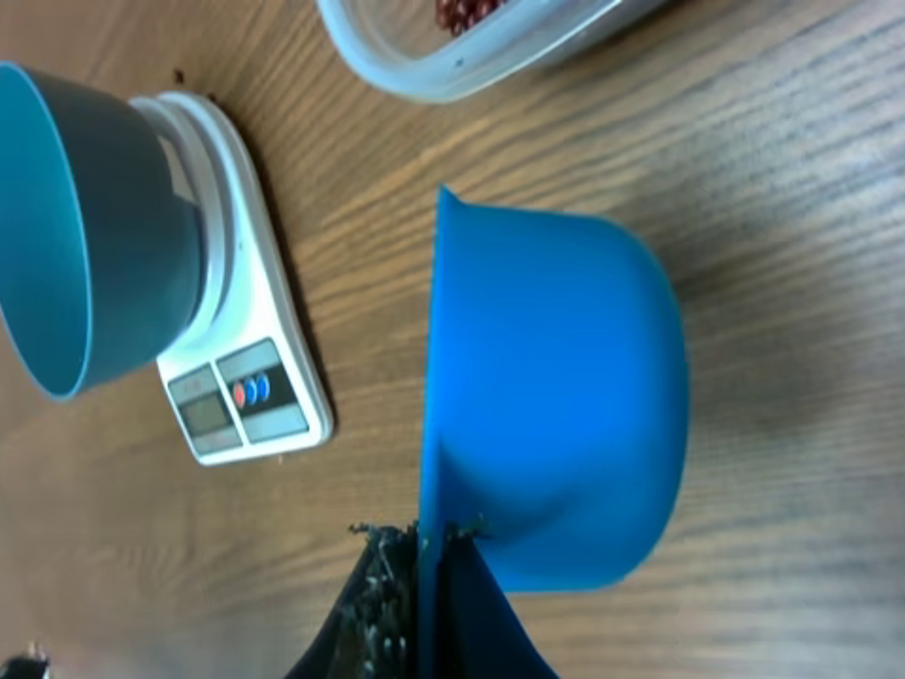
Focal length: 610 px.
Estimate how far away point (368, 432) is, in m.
0.314
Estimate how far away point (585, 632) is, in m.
0.246
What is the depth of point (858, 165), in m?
0.162
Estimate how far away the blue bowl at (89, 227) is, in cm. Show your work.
True size ≈ 13.7 cm
Edge pixels: (40, 74), (129, 368)
Size in the image = √((129 - 40)² + (368 - 74)²) = 307 px
Depth = focal length × true size / size in the image = 610 × 13.7 / 307 = 27.2 cm
